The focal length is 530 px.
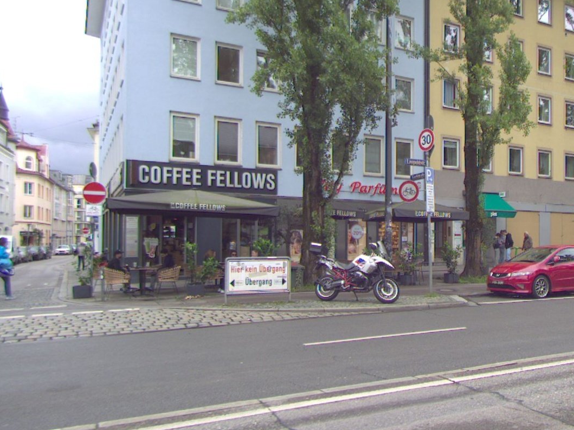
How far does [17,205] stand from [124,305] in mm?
78031

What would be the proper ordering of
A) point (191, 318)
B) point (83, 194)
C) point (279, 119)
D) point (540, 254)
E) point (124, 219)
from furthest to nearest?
point (279, 119), point (124, 219), point (83, 194), point (540, 254), point (191, 318)

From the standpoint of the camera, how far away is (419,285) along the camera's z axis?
15033 millimetres

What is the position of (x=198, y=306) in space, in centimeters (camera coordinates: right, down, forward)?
(-181, 187, 1173)

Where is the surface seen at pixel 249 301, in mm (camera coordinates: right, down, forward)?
(-796, 1848, 12131)

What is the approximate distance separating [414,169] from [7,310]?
18.5m

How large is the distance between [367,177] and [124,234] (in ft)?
34.6

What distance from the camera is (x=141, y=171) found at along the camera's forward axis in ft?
69.5

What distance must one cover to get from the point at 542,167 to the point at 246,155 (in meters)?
17.7

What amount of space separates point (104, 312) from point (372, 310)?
5289 millimetres

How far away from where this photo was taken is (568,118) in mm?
29860

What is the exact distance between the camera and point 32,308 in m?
11.7

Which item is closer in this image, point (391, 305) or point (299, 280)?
point (391, 305)

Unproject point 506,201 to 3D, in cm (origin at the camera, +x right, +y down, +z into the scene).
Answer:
(1121, -68, 2593)

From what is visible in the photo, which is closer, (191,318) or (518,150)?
(191,318)

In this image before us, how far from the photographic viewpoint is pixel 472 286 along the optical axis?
1538 cm

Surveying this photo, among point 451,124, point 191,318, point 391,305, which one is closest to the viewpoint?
point 191,318

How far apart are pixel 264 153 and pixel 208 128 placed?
2553 millimetres

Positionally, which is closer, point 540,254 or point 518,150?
point 540,254

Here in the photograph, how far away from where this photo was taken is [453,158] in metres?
26.5

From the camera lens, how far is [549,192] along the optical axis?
28.7 metres

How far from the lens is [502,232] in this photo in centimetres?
2523

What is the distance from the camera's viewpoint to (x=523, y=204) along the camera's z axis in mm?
27833
